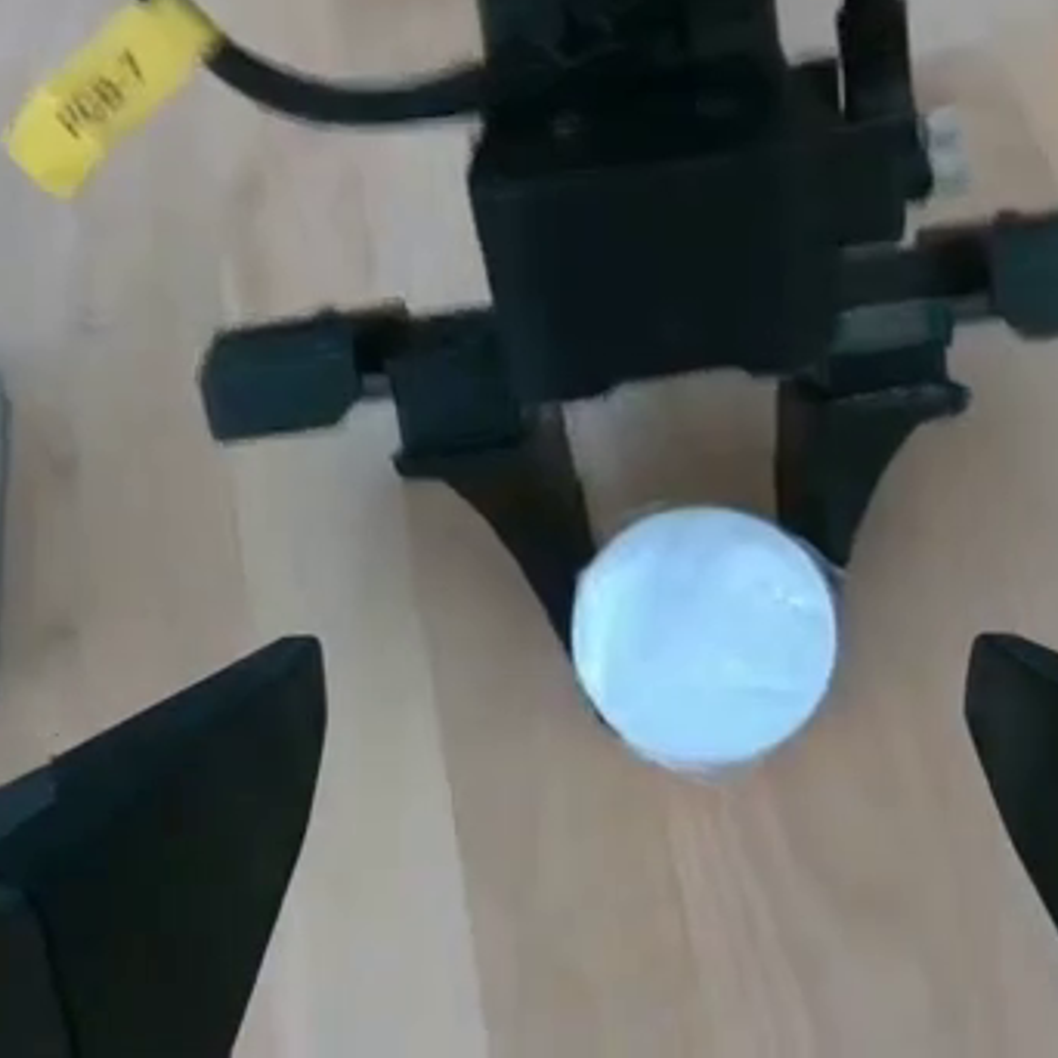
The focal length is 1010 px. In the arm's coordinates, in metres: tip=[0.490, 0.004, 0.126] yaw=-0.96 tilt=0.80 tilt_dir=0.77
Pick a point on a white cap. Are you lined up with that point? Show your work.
White cap: pixel (706, 632)
Going straight down, the gripper lands at: (704, 833)
Offset right in the picture ~ 0.005 m
Offset up in the picture ~ 0.026 m
Picture right, in the arm's axes = (cos(yaw), sin(yaw)) = (cos(-0.96), sin(-0.96)) = (0.574, -0.819)
Picture up, in the arm's axes = (-sin(yaw), cos(yaw)) = (0.819, 0.574)
Move = offset right * picture right + offset up * picture up = 0.005 * (0.574, -0.819) + 0.026 * (0.819, 0.574) = (0.024, 0.011) m
New position = tip + move = (0.490, 0.004) + (0.024, 0.011) = (0.514, 0.015) m
Distance to move = sqrt(0.024**2 + 0.011**2) = 0.026 m
Lined up (within 0.02 m)? 0.026 >= 0.02, so no
